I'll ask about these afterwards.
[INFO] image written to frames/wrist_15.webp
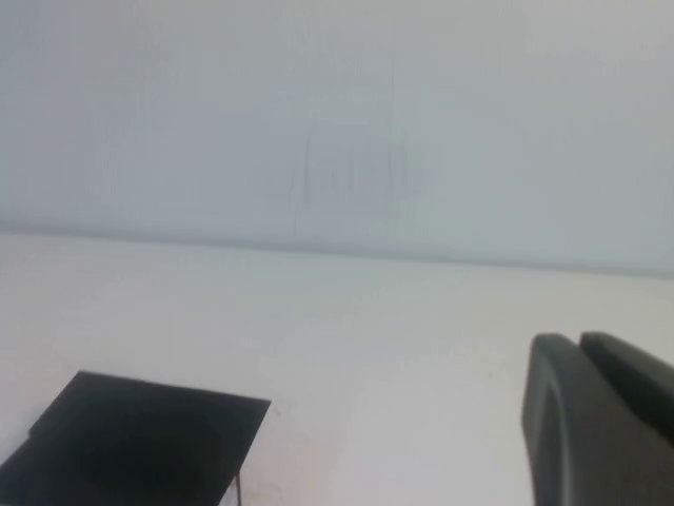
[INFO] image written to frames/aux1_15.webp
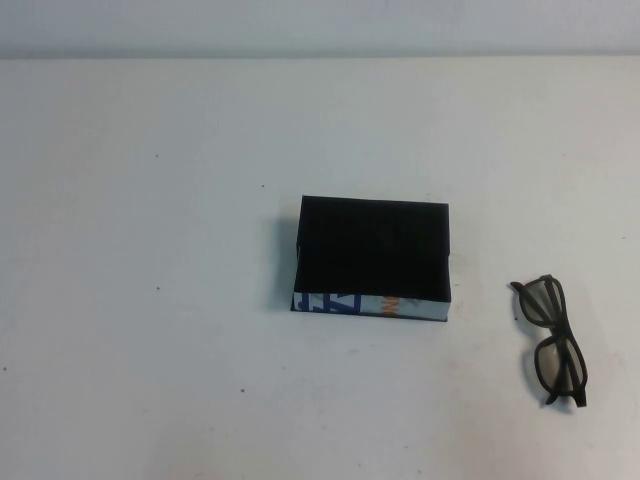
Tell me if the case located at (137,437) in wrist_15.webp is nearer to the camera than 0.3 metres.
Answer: no
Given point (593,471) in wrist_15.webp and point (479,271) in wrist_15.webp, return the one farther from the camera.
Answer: point (479,271) in wrist_15.webp
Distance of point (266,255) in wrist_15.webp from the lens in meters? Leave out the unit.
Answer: 0.830
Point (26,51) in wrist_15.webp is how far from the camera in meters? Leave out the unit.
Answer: 0.720
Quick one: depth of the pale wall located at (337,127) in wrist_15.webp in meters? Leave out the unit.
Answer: 0.721
